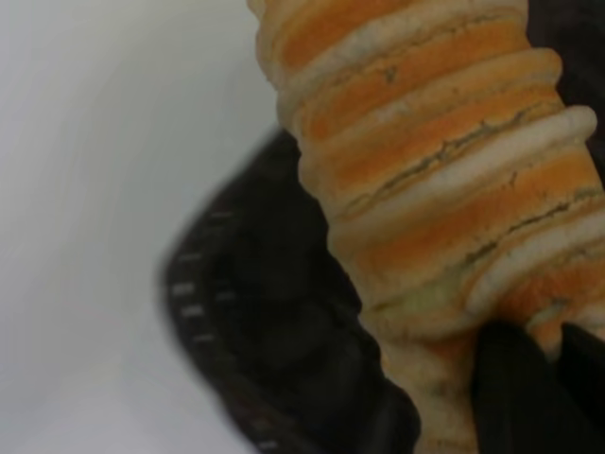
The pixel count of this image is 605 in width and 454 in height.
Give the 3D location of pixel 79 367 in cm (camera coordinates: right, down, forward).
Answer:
(-11.7, 6.8, 29.9)

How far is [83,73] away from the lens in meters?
0.31

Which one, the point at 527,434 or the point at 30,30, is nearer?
the point at 527,434

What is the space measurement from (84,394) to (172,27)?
196mm

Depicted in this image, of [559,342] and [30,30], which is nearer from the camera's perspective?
[559,342]

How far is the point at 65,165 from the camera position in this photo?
1.017 feet

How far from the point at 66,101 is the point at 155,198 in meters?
0.07

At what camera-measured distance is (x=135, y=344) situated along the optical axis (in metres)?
0.30

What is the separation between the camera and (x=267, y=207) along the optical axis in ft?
0.96

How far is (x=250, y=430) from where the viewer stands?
0.941 feet

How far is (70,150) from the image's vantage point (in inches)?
12.21

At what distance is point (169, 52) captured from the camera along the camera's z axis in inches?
12.13

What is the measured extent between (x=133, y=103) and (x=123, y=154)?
0.091ft

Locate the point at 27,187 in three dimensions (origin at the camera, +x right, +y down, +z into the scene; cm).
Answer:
(-15.0, -2.5, 31.2)

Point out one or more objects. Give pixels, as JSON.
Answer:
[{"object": "dark basket", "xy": [254, 311]}, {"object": "ridged long bread", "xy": [436, 161]}]

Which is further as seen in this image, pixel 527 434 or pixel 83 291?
pixel 83 291

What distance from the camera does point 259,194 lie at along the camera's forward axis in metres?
0.29
